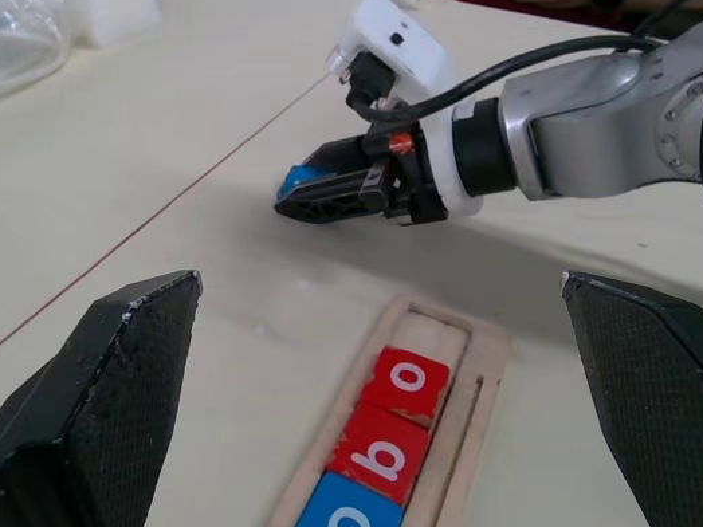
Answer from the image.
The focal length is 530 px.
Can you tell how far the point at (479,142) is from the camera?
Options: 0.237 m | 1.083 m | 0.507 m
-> 0.237 m
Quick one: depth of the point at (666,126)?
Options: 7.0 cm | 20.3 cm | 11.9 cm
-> 20.3 cm
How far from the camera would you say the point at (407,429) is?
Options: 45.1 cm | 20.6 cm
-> 20.6 cm
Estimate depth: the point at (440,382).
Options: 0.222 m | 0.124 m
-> 0.222 m
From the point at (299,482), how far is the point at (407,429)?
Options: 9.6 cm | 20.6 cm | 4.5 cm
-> 4.5 cm
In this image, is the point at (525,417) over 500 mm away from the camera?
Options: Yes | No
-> No
